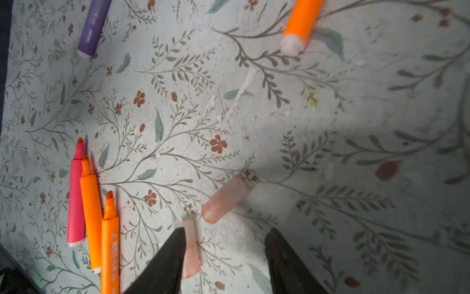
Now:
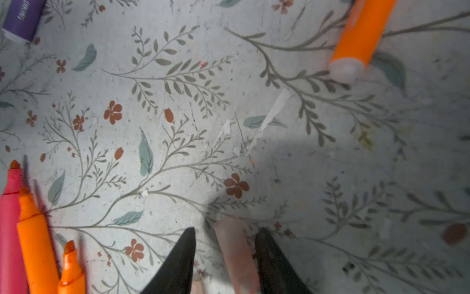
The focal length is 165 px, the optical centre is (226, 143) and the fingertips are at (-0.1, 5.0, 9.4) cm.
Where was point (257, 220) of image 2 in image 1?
[233, 169]
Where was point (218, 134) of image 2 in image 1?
[206, 106]
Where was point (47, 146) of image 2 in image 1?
[99, 127]
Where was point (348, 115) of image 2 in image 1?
[298, 81]
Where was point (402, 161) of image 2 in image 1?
[342, 113]
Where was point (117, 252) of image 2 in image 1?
[139, 200]
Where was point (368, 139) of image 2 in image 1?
[314, 98]
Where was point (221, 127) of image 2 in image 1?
[208, 101]
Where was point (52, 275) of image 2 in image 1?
[99, 216]
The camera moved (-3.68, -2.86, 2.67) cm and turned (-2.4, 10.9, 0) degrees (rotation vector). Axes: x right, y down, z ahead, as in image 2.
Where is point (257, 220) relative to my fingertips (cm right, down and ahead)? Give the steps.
In image 1: (233, 169)
Lens distortion: small
With the camera's turn undone = (233, 169) rotated by (2.4, -10.9, 0) degrees = (201, 162)
Shift in y = 162 − 220 = -58 px
Pixels from centre = 162 − 143 = 19 px
Depth = (focal length × move down − pixels from centre × move ahead) ÷ shift = (165 × (-2.86) − 19 × 2.67) ÷ (-58) = (-471.9 − 50.73) ÷ (-58) = -522.63 ÷ (-58) = 9.0 cm
Right of the camera ≈ 1.7 cm
Down from the camera ≈ 3.9 cm
From the fingertips = (right, down, depth) − fingertips = (1.7, 3.9, 9.0) − (-0.1, 5.0, 9.4) = (1.8, -1.1, -0.4) cm
Between the fingers? maybe
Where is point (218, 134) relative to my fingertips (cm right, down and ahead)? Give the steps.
In image 1: (206, 106)
Lens distortion: small
With the camera's turn undone = (206, 106) rotated by (2.4, -10.9, 0) degrees = (173, 97)
Shift in x = 173 − 218 = -45 px
Pixels from centre = 173 − 226 = -53 px
Depth = (focal length × move right − pixels from centre × move ahead) ÷ shift = (165 × (-3.68) − (-53) × 2.67) ÷ (-45) = (-607.2 − (-141.51)) ÷ (-45) = -465.69 ÷ (-45) = 10.3 cm
Right of the camera = (x − centre x) × depth ÷ focal length = (218 − 226) × 10.3 ÷ 165 = -0.5 cm
Down from the camera = (y − centre y) × depth ÷ focal length = (134 − 143) × 10.3 ÷ 165 = -0.6 cm
From the fingertips = (right, down, depth) − fingertips = (-0.5, -0.6, 10.3) − (-0.1, 5.0, 9.4) = (-0.4, -5.6, 0.9) cm
Between the fingers? no
